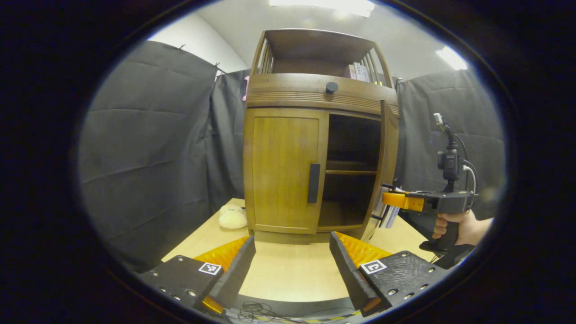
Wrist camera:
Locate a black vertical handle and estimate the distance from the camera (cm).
column 314, row 183, 39.4cm
